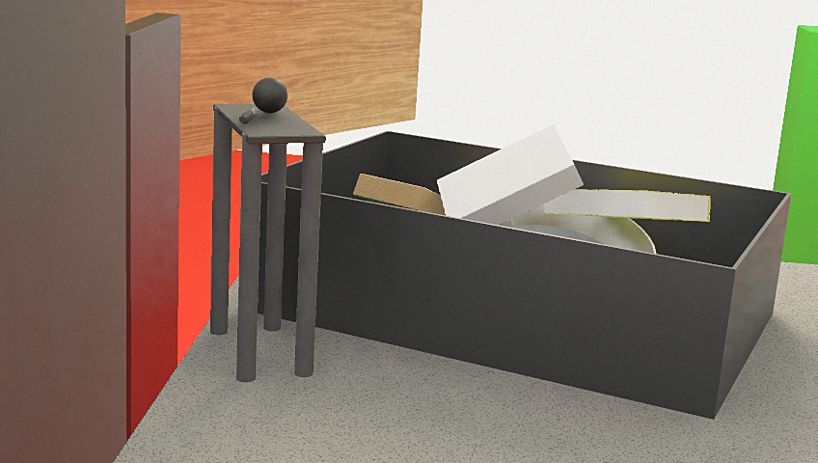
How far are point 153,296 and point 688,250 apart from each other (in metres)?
1.775

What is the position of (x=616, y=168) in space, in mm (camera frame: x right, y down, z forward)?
(292, -89, 1689)

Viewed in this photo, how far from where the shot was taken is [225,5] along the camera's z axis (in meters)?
6.059

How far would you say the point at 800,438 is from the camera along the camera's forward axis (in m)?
1.263

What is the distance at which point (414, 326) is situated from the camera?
4.684 feet

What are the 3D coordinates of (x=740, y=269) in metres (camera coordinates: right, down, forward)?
(0.353, 0.041, 1.280)

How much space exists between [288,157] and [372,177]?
468.8 cm

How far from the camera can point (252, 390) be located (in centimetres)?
129.4

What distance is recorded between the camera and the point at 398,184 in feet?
5.165

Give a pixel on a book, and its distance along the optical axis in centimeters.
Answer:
(632, 204), 146.6 centimeters

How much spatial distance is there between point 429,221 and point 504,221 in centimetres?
12.2

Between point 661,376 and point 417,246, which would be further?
point 417,246

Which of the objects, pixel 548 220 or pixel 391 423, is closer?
pixel 391 423

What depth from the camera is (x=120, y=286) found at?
1.956m

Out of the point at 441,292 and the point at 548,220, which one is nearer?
the point at 441,292

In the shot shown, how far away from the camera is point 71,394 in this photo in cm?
175.4

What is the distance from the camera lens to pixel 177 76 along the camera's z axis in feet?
10.390

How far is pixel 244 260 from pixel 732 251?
72.0 centimetres
